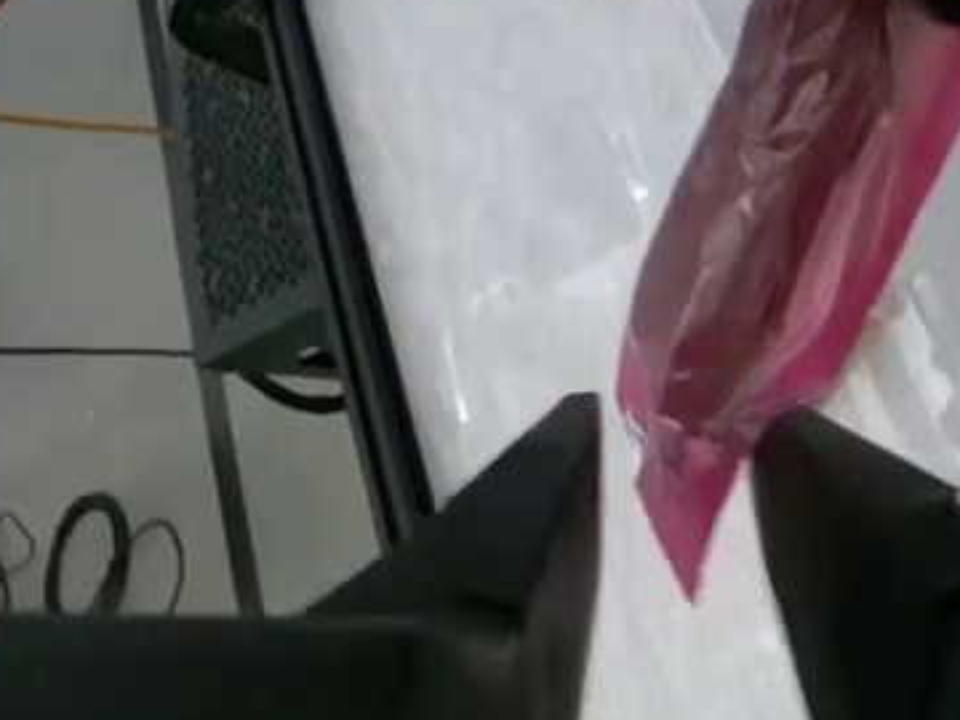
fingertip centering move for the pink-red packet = Right by 1.7 centimeters, up by 4.3 centimeters
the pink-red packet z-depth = 9.8 centimeters
